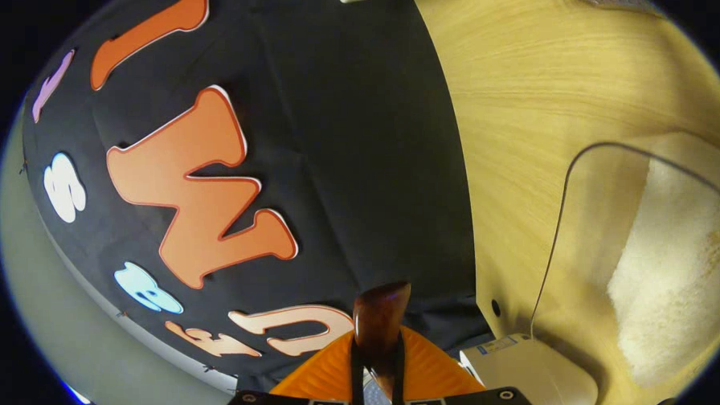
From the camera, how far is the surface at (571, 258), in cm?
About 23.4 cm from the camera.

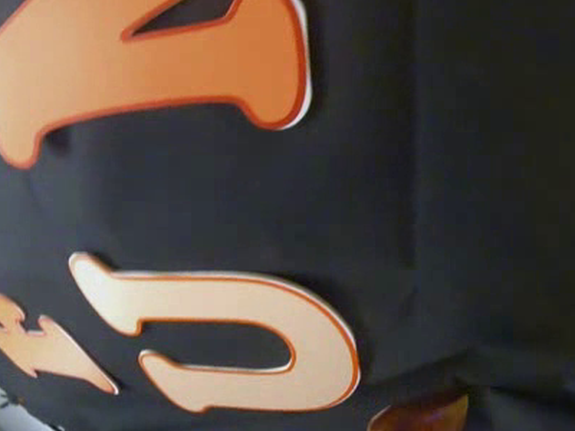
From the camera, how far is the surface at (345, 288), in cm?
About 37.8 cm from the camera.

